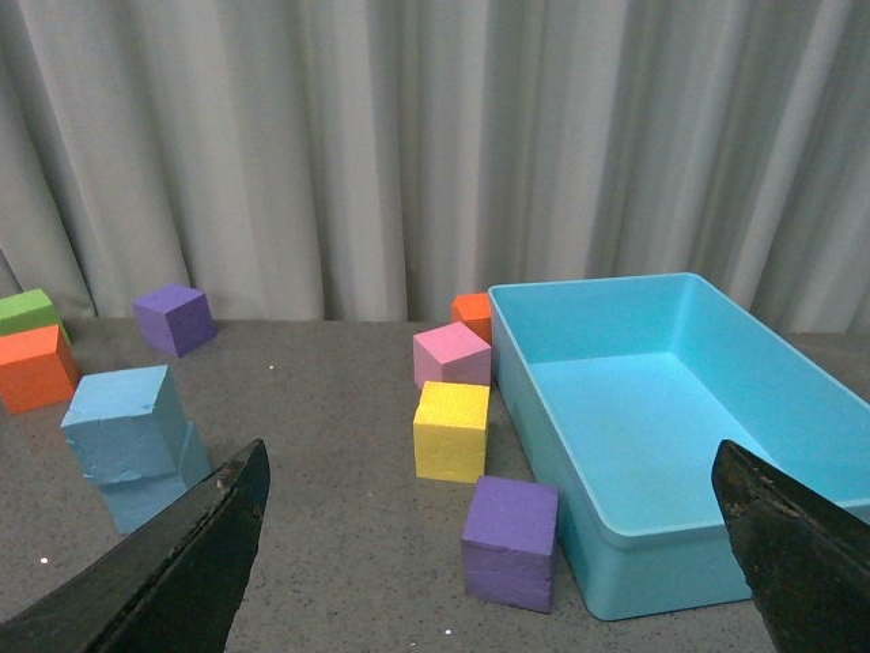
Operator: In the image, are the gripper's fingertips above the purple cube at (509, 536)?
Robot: yes
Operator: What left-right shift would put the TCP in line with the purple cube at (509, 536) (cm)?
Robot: right: 3.8
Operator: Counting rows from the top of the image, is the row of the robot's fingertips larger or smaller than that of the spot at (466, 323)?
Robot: larger
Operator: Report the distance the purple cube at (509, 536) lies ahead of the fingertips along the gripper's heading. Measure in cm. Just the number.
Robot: 15.8
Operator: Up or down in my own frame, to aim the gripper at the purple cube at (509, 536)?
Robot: down
